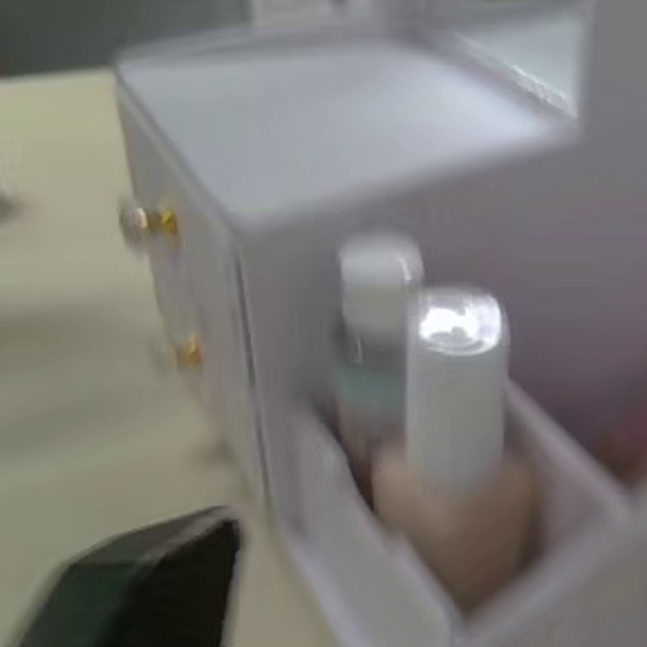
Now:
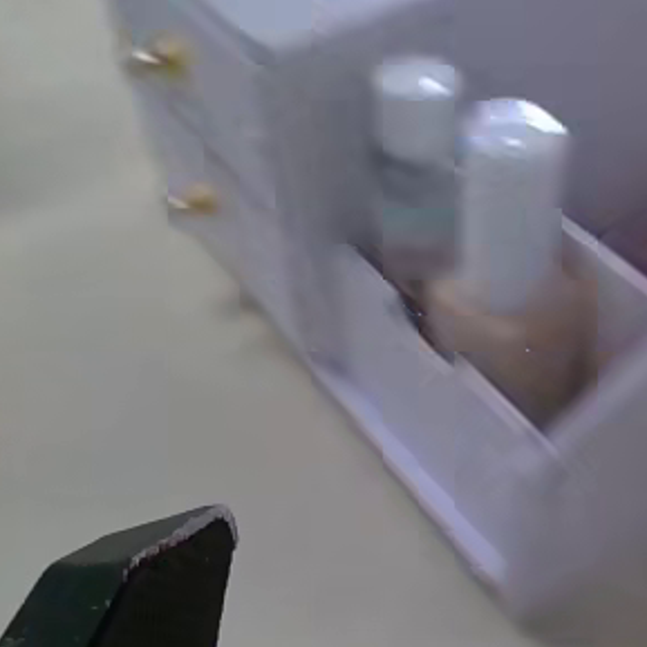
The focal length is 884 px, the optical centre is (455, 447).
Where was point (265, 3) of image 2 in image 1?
[249, 179]
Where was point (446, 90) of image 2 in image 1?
[406, 274]
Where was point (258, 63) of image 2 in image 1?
[230, 236]
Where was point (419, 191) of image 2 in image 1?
[379, 366]
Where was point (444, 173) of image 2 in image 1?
[396, 353]
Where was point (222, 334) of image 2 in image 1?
[195, 482]
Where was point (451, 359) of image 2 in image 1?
[390, 536]
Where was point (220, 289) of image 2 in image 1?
[202, 437]
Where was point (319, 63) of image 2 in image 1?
[290, 239]
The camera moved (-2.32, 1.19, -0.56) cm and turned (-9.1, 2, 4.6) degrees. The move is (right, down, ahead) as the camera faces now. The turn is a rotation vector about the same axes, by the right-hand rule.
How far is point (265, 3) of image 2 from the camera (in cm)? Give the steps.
Same point in image 1: (249, 179)
Lens distortion: small
Corrected for the turn = (249, 179) rotated by (9.1, -2, -4.6) degrees = (174, 34)
Parallax in x = 174 - 265 = -91 px
Pixels from centre = 174 - 455 = -281 px
Depth = (focal length * move right - pixels from centre * move ahead) / parallax = (884 * (-2.32) - (-281) * (-0.56)) / (-91) = (-2050.88 - 157.36) / (-91) = -2208.24 / (-91) = 24.3 cm
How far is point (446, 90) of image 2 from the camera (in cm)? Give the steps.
Same point in image 1: (406, 274)
Lens distortion: small
Corrected for the turn = (406, 274) rotated by (9.1, -2, -4.6) degrees = (352, 128)
Parallax in x = 352 - 446 = -94 px
Pixels from centre = 352 - 455 = -103 px
Depth = (focal length * move right - pixels from centre * move ahead) / parallax = (884 * (-2.32) - (-103) * (-0.56)) / (-94) = (-2050.88 - 57.68) / (-94) = -2108.56 / (-94) = 22.4 cm
